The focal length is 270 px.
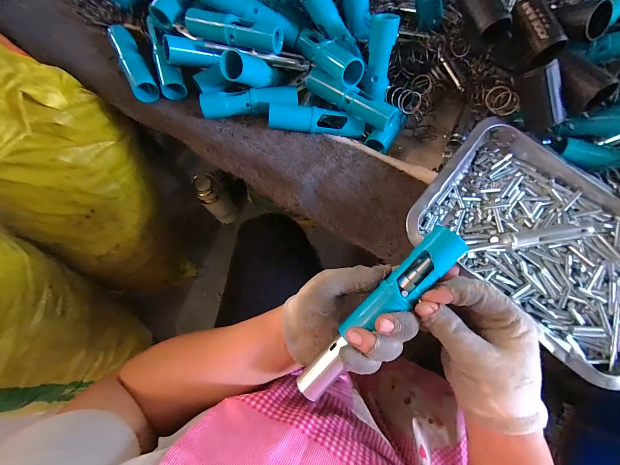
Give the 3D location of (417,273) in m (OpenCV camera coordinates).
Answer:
(0.086, 0.033, 0.218)

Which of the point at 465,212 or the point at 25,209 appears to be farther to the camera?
the point at 25,209

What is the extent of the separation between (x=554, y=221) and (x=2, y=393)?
0.853 m

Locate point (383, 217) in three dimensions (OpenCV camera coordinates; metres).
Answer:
(0.086, -0.018, 0.320)

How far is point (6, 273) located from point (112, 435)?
0.393 metres

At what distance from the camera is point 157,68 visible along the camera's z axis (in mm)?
353

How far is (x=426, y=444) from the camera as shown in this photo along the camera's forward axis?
38.4 centimetres

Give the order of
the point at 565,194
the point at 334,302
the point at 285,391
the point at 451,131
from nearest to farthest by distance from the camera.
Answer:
the point at 334,302
the point at 285,391
the point at 565,194
the point at 451,131

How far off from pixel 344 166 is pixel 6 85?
0.430 m

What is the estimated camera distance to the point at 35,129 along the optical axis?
40.1cm

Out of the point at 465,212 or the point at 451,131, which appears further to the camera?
the point at 451,131

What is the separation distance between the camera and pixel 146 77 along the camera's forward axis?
348 millimetres

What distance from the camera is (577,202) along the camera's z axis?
298 millimetres

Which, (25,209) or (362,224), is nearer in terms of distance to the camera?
(362,224)

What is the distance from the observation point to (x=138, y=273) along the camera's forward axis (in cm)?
70.7

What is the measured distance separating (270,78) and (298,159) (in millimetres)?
110

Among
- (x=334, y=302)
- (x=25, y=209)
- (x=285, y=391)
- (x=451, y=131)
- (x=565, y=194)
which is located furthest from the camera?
(x=25, y=209)

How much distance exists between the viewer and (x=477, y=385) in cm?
19.6

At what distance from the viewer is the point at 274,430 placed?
21.5cm

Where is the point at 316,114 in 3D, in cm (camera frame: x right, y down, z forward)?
(0.8, -14.2, 32.9)

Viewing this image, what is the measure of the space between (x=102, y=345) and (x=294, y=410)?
1.982 ft

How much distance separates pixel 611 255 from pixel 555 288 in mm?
63

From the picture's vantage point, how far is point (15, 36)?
412mm
